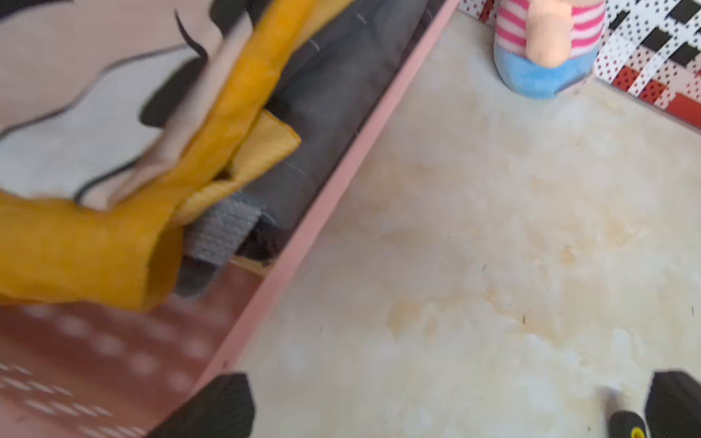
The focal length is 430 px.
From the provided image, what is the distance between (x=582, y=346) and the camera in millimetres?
236

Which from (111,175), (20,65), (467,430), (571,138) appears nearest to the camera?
(111,175)

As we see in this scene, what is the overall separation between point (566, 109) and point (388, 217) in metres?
0.180

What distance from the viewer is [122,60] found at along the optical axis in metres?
0.158

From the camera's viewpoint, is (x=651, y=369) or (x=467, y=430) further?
(x=651, y=369)

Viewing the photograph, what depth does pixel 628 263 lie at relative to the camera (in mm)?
263

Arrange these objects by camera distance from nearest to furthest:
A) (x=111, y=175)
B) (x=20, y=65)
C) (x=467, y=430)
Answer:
(x=111, y=175)
(x=20, y=65)
(x=467, y=430)

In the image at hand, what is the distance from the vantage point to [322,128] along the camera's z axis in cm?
18.7

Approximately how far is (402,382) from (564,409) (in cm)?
8.9

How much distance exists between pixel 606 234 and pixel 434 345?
0.146 meters

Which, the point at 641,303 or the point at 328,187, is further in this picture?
the point at 641,303

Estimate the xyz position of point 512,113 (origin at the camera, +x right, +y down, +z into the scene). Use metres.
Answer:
(0.120, -0.073, 0.297)

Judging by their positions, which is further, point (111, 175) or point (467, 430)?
point (467, 430)

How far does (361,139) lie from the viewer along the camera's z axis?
0.166 meters

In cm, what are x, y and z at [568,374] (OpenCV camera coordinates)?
(12.0, 8.0, 22.9)

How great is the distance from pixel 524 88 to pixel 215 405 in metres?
0.259

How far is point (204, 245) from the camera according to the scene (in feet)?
0.548

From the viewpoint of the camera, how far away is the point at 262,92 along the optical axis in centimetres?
16.4

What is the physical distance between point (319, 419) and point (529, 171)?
187 mm

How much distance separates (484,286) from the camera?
0.241 m

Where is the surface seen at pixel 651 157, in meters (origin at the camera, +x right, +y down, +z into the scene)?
(0.245, -0.045, 0.306)

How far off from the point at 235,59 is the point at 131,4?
4.5cm

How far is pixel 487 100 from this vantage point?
29.7 centimetres
